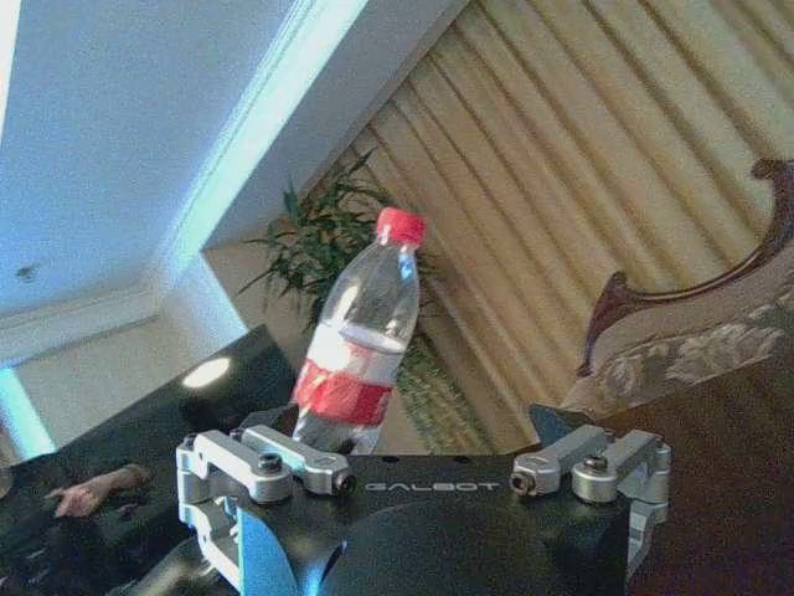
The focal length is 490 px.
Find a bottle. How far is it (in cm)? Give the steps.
Location: (370, 311)
Opposite edges: (321, 316), (405, 344)
Apparent span = sqrt((405 - 321)**2 + (344 - 316)**2) = 89 px
Actual span ~ 6.1 cm
Depth = focal length * actual span / apparent span = 490 * 6.1 / 89 = 33.6 cm
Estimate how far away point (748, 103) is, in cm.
186.9
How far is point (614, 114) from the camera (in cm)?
216.6
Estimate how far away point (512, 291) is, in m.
2.71
